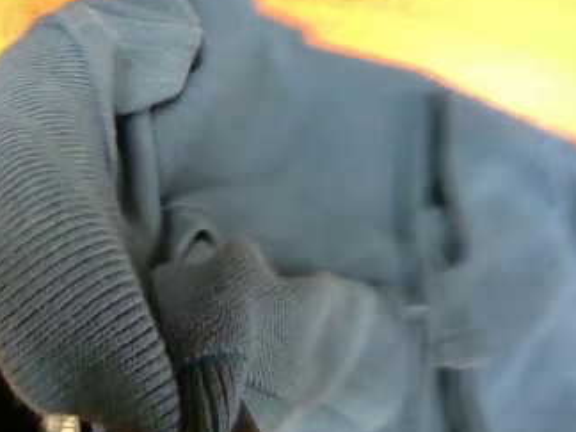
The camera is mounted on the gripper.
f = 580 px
**Which is further into the scene, pixel 436,141 or pixel 571,313? Tell me briefly.**
That would be pixel 571,313.

**Check which of pixel 507,251 and the ribbed fabric at pixel 367,246 is farther from the camera. Tell me briefly.**
Pixel 507,251, it's more distant.

**Of pixel 336,191 and pixel 217,424, which has the smaller depth? Tell me briefly.**
That would be pixel 217,424.

**Estimate the camera's range to pixel 493,153. Tell me briefly.**
Roughly 36.1 centimeters from the viewpoint.

**Quick sanity check: pixel 372,79 more than 20 centimeters out from the camera? Write 1 for yes and 0 for no.**
1

**how far the ribbed fabric at pixel 367,246 from pixel 336,191
Tell me briefly.**
The distance is about 3.5 centimeters.

